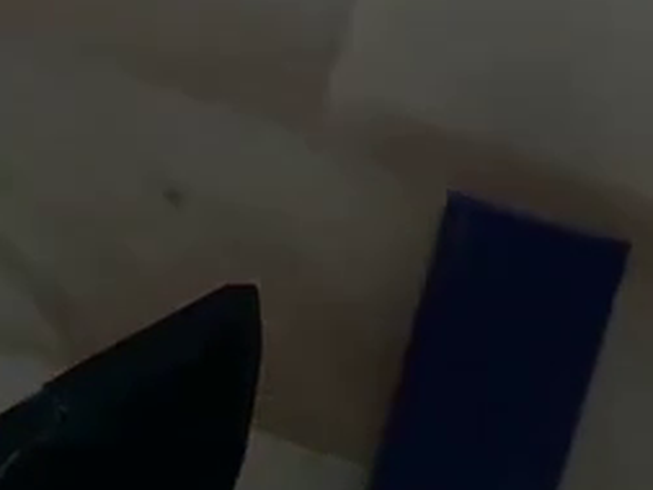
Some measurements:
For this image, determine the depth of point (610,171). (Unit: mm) 115 mm
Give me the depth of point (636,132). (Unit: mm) 113 mm
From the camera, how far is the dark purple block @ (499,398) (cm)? 12.1 cm
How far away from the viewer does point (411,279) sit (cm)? 12.3 cm
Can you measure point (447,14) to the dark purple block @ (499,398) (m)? 0.056 m
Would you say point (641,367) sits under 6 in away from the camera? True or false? True
